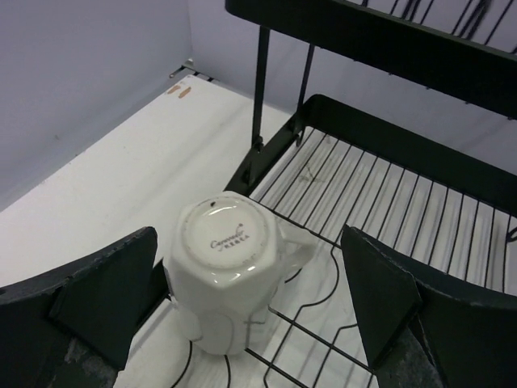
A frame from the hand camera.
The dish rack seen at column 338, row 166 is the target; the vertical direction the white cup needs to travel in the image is up.
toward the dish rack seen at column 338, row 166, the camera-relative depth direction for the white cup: farther
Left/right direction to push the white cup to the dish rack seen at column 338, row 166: right.
